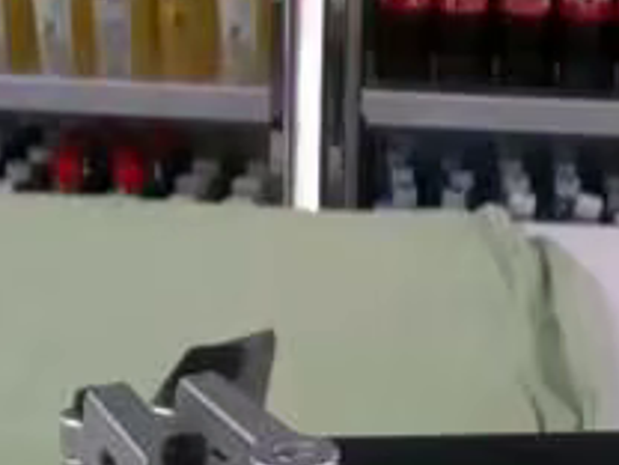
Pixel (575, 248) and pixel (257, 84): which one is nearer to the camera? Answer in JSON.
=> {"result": "pixel (575, 248)"}
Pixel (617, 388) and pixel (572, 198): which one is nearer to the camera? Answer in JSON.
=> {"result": "pixel (617, 388)"}
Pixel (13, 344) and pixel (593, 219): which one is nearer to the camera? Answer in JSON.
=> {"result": "pixel (13, 344)"}
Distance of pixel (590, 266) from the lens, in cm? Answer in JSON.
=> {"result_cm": 56.5}
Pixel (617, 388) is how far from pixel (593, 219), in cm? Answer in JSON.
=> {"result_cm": 74.5}
